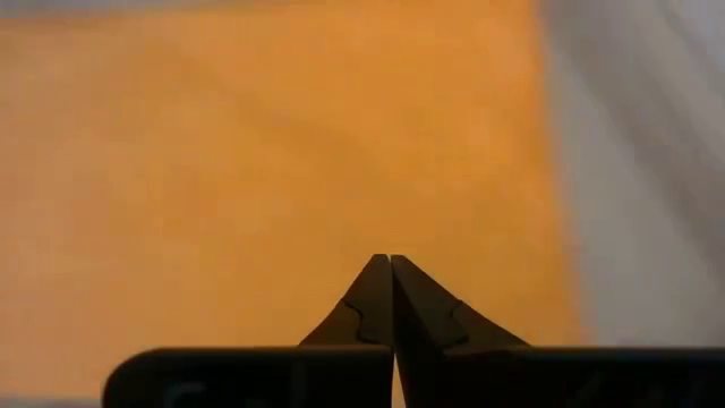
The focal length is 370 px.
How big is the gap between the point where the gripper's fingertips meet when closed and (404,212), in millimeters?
60

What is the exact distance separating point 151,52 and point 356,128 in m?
0.121

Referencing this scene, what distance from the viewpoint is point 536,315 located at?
0.502 ft

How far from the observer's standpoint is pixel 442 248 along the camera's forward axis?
16.2 centimetres

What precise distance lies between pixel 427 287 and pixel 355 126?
4.34 inches

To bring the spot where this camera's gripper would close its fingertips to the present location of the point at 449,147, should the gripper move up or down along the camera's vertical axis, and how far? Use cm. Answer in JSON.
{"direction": "up", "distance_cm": 4.5}

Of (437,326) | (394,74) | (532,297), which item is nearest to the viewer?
(437,326)

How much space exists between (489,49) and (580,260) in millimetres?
104

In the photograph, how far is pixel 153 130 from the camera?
0.617 feet

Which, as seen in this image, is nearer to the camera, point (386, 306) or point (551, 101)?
point (386, 306)

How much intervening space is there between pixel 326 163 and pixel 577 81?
12.2 centimetres

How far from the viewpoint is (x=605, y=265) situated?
15.3 centimetres

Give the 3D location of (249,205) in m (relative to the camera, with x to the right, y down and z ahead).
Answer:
(-0.053, 0.000, 0.176)

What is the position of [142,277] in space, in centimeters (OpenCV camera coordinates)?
(-10.5, 3.4, 17.6)

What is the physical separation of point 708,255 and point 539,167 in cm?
7.5

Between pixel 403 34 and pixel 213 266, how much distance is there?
145mm

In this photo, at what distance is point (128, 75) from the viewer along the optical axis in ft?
0.640

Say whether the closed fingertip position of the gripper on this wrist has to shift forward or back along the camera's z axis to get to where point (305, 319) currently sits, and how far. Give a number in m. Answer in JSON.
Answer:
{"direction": "forward", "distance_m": 0.055}

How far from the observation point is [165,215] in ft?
0.589

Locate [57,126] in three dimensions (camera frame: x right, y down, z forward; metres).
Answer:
(-0.162, -0.043, 0.195)

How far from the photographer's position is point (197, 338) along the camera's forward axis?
0.168m

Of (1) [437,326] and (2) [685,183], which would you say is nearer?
(1) [437,326]

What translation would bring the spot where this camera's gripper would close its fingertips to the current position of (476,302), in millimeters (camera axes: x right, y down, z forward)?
(39, 23, 48)

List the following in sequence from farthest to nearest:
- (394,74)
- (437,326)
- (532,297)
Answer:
1. (394,74)
2. (532,297)
3. (437,326)

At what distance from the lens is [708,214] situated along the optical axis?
15.2 centimetres

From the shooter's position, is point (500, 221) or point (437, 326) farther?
point (500, 221)

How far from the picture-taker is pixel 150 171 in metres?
0.184
